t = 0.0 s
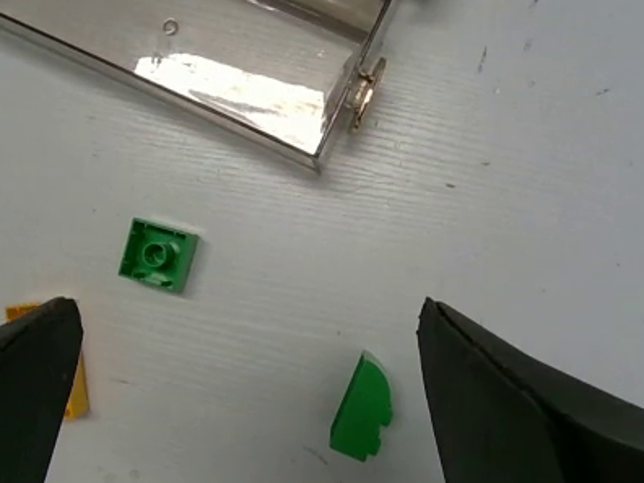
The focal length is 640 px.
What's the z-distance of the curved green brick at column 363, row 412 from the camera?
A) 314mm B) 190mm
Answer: A
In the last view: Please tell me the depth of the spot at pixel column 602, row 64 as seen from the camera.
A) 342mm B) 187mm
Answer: A
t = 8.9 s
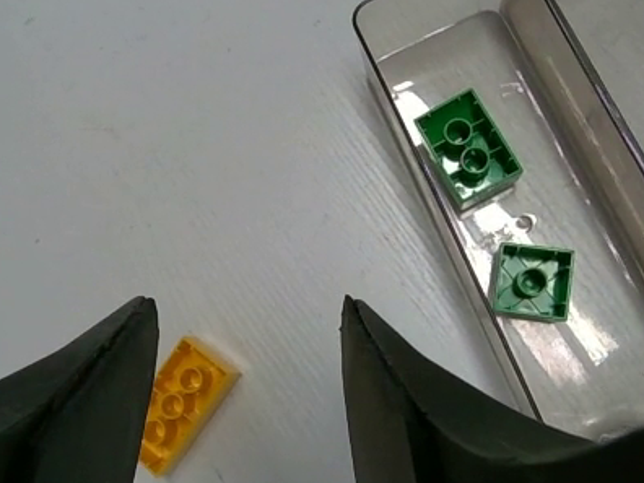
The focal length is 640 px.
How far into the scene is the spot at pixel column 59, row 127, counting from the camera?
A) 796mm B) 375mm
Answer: B
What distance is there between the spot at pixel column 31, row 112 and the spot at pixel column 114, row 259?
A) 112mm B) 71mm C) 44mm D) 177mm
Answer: A
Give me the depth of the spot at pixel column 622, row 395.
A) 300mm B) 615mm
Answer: A
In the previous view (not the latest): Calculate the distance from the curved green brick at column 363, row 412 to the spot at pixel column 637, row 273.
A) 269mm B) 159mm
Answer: B
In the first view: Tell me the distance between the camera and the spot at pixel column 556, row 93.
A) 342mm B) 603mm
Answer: A
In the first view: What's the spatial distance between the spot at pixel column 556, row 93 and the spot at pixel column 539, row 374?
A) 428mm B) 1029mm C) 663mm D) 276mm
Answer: D
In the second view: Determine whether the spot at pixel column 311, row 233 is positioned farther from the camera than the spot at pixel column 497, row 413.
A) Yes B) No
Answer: A
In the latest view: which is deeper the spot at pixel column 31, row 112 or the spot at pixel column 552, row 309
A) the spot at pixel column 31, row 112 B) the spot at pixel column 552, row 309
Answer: A
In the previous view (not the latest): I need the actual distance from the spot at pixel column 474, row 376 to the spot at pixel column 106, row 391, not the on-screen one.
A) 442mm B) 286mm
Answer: B
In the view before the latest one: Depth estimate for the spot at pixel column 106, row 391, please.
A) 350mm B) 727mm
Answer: A
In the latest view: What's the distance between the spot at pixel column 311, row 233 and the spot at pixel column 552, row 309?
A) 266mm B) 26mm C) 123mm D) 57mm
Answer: C
